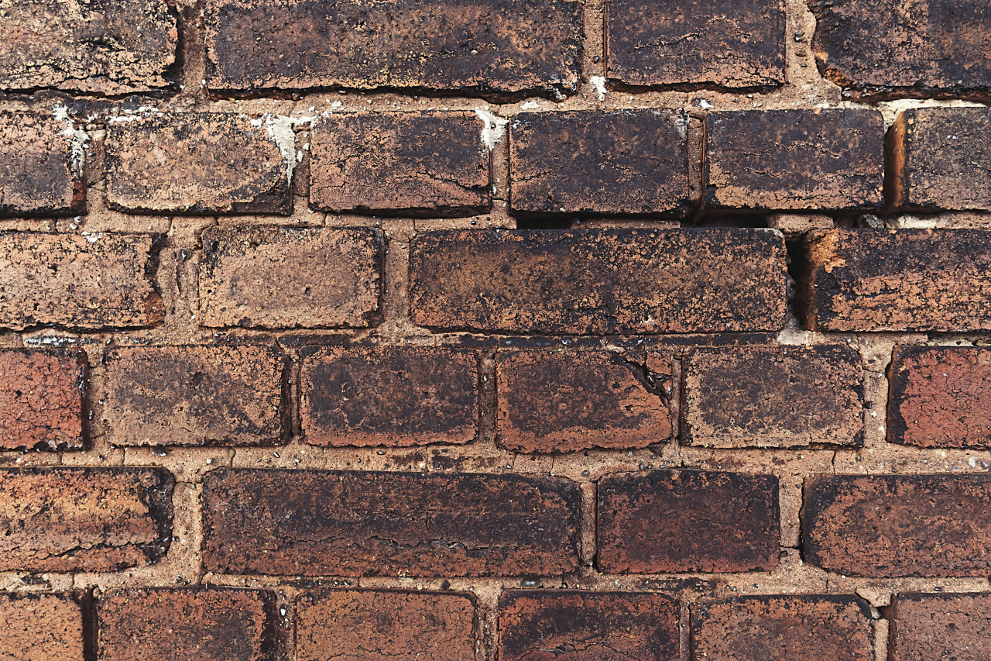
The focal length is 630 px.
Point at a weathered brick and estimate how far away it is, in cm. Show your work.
Pixel: (600, 279)
Edges: (413, 279), (784, 282)
Size in pixels = √((784 − 413)² + (282 − 279)²) = 371 px
Real size ≈ 22.4 cm
Distance from the camera = focal length × real size / size in pixels = 630 × 22.4 / 371 = 38.0 cm
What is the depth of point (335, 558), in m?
0.383
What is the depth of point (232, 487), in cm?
38.4
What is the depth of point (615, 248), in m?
0.377
